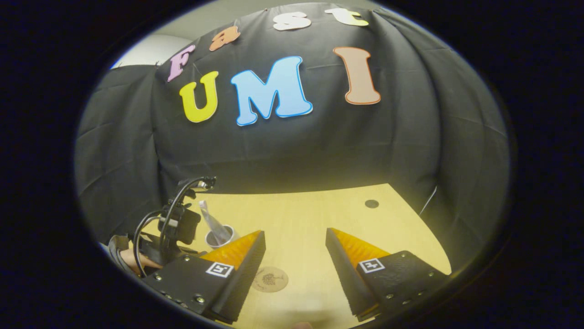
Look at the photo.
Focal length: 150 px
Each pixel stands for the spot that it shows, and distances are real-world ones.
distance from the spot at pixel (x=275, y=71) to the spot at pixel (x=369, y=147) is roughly twenty inches
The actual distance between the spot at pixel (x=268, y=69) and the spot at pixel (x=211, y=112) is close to fourteen inches.
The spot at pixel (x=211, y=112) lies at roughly twenty-four inches from the camera.
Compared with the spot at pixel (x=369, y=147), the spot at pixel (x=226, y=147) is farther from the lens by five inches.
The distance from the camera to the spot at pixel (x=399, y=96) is sixteen inches.
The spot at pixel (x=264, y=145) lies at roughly twenty-four inches from the camera.
